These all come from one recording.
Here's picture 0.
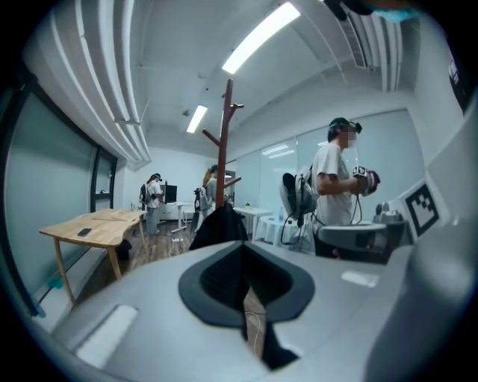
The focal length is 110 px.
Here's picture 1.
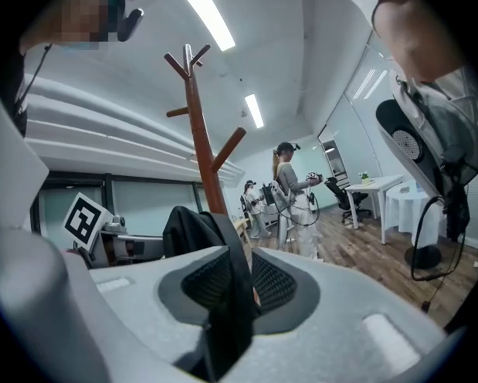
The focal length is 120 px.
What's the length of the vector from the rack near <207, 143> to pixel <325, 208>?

4.51 meters

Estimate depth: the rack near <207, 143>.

0.23 meters

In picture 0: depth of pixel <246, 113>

3.15 meters

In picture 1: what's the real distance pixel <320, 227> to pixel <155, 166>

3.64 meters

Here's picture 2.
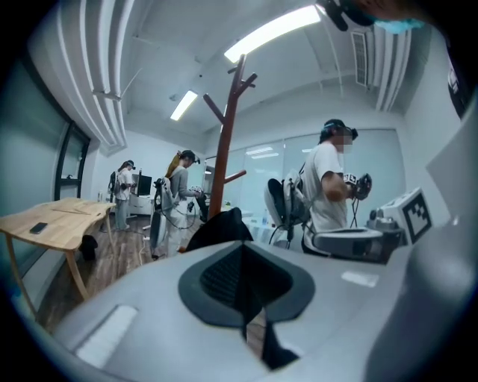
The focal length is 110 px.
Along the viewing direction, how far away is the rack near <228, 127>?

0.32 meters

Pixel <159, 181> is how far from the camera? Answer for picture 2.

1.19 meters

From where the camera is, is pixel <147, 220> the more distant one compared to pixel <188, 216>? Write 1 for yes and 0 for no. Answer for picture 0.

0

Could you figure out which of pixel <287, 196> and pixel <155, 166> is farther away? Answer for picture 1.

Pixel <155, 166>

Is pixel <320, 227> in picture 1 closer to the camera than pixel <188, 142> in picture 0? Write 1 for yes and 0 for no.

1

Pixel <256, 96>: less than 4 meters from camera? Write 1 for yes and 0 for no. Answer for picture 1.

1

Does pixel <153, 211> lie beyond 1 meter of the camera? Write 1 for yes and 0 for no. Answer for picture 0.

1

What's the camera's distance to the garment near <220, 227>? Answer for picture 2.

0.24 meters

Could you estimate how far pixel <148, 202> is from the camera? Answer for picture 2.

3.05 meters

